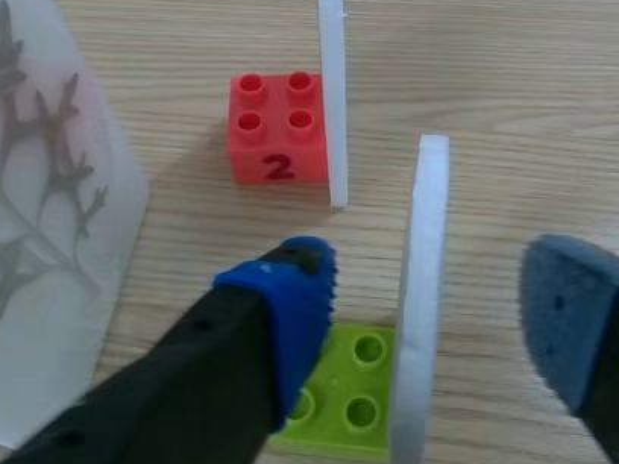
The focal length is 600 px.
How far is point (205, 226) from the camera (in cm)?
19.2
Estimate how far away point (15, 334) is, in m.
0.13
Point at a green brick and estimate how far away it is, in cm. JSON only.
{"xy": [340, 416], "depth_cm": 14.6}
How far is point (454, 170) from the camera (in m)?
0.21
